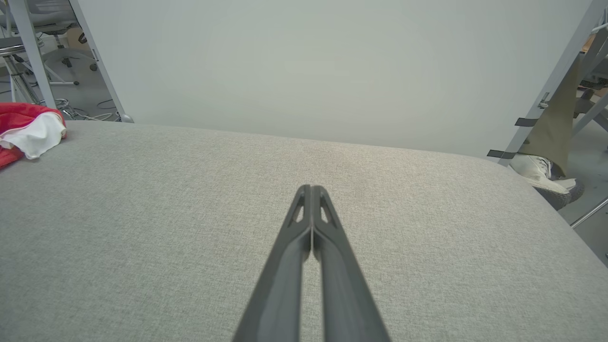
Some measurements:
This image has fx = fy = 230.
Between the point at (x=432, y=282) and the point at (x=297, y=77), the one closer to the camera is the point at (x=432, y=282).
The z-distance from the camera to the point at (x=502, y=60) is 48.1 centimeters.
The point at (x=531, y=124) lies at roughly 54.3 centimeters from the camera.
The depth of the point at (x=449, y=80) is 52.8 centimeters.
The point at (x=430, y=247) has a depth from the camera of 26.5 centimeters.
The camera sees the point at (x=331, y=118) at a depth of 64.7 centimeters.
